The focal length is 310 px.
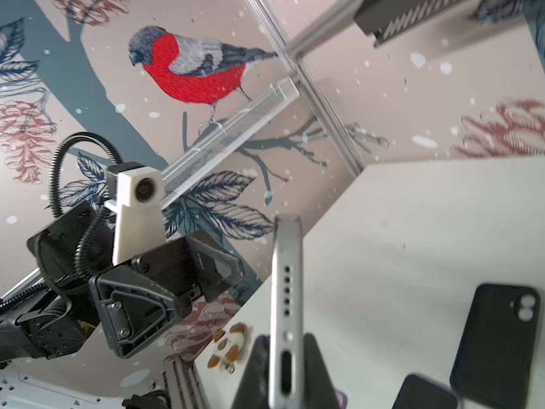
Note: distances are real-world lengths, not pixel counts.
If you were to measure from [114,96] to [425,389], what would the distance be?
2.624 ft

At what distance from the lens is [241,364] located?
2.160 feet

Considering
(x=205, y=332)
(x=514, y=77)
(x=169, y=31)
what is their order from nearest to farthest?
(x=514, y=77), (x=169, y=31), (x=205, y=332)

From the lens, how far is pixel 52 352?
0.373m

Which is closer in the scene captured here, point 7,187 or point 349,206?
point 7,187

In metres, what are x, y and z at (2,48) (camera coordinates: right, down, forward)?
(-0.567, -0.310, 0.646)

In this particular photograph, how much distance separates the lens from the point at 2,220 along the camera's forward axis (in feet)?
2.211

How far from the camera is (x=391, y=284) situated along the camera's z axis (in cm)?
55.4

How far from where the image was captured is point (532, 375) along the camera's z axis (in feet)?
1.115

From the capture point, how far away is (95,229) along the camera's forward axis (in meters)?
0.322

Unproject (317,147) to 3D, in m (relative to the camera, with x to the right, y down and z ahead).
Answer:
(0.146, -0.171, 0.963)

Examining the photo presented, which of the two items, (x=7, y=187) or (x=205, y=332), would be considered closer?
(x=7, y=187)

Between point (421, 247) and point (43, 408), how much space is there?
0.624 metres

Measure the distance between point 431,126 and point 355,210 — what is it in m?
0.268

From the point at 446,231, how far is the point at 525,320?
201mm

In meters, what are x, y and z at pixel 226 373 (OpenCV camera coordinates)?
(-0.092, 0.316, 0.667)

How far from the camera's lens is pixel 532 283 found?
40.2 centimetres

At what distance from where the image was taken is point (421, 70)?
63.1cm

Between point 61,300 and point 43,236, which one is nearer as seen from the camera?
point 43,236

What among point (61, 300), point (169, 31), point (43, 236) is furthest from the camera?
point (169, 31)

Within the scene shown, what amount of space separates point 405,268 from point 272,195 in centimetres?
44.8

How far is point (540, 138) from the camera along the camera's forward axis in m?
0.537

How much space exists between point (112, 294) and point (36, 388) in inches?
13.62
